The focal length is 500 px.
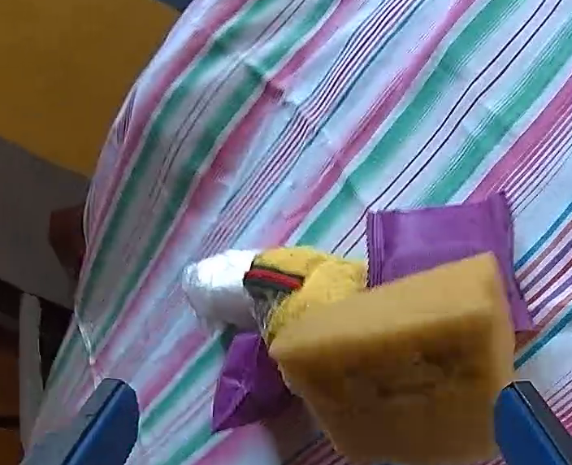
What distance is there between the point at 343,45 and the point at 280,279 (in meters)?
0.167

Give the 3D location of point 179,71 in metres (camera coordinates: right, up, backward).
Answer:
(-0.086, 0.127, -0.377)

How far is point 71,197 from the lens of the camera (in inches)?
38.52

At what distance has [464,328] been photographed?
12.7cm

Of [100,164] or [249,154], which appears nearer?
[249,154]

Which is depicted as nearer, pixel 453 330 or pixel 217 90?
pixel 453 330

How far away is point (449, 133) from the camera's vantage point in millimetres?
217

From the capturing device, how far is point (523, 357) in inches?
6.37

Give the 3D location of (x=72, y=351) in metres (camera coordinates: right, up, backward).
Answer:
(-0.256, -0.140, -0.546)

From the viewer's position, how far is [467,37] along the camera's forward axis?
8.63 inches

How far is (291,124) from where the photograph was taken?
0.318 m

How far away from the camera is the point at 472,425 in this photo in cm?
13.8

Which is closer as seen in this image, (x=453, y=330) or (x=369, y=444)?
(x=453, y=330)

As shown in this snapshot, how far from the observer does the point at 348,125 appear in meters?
0.273

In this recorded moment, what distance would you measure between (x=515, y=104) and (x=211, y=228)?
23.4cm

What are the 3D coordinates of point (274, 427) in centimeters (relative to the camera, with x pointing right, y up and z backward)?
(-0.7, -10.5, -25.6)

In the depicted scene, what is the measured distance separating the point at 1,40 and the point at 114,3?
235 millimetres

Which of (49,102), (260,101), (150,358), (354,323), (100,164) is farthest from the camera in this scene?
(49,102)

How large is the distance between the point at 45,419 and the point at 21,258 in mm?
565

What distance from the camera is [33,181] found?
94.1 cm

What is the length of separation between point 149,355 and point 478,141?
306mm

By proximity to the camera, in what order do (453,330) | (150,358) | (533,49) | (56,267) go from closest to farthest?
(453,330)
(533,49)
(150,358)
(56,267)

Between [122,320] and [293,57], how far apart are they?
0.287 m
